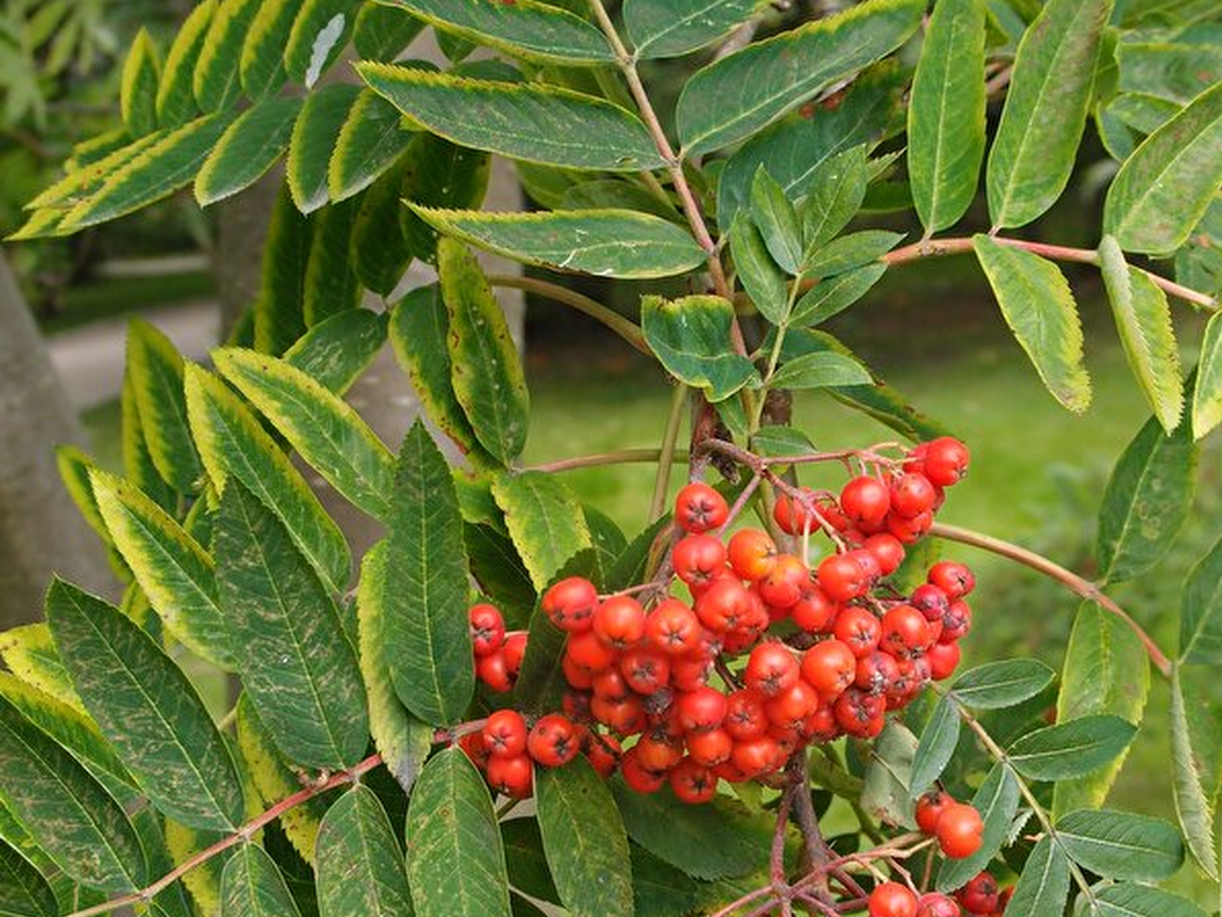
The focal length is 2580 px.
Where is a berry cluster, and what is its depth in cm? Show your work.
Pixel: (743, 645)
Edge pixels: (468, 747), (964, 567)
Size in the image = √((964 - 468)² + (747 - 567)²) = 528 px
True size ≈ 10.2 cm
Depth = focal length × true size / size in the image = 2580 × 10.2 / 528 = 49.8 cm
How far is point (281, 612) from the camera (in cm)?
50.9
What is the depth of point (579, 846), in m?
0.513
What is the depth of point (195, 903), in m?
0.533
